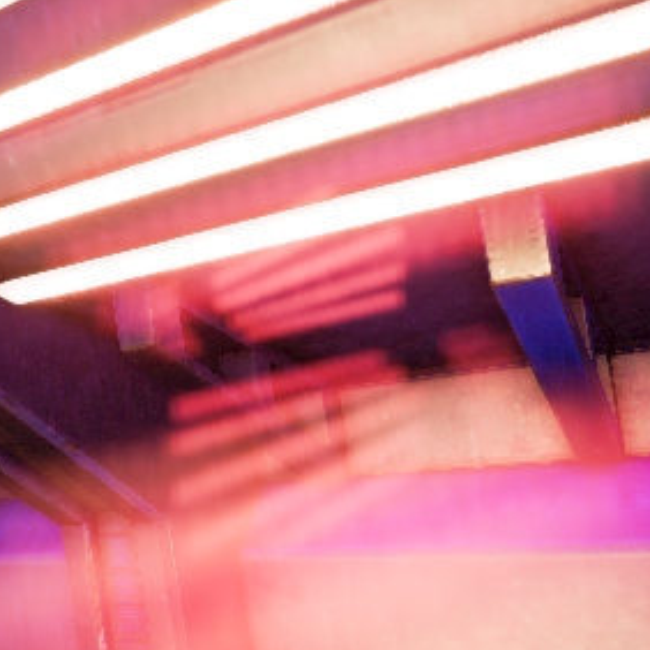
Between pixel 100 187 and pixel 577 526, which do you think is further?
pixel 577 526

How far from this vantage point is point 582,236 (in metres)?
1.16

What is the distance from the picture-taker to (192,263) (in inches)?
47.0

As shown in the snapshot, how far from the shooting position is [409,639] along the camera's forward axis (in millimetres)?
1698

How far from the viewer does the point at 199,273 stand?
1277 mm

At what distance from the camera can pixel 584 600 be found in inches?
60.5

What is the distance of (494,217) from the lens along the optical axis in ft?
3.40

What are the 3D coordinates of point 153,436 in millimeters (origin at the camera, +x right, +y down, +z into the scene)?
(-391, 254, 1651)

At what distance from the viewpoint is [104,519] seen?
1760 mm

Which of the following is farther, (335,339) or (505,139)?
(335,339)

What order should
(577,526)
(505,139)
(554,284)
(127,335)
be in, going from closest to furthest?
(505,139) → (554,284) → (127,335) → (577,526)

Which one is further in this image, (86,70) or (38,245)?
(38,245)

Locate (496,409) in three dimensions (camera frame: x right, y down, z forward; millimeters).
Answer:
(407, 203, 1770)

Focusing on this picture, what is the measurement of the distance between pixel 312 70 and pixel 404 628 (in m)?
1.30

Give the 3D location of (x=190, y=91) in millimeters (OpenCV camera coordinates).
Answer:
(-178, -305, 968)

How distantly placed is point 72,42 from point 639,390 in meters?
1.33

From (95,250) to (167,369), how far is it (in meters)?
0.27

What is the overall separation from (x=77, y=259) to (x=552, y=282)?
762 millimetres

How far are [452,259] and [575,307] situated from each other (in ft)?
0.81

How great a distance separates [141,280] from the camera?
129 centimetres

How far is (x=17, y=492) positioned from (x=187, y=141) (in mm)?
1021

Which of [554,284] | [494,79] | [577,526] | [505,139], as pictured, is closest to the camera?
[494,79]

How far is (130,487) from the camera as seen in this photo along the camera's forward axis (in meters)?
1.56
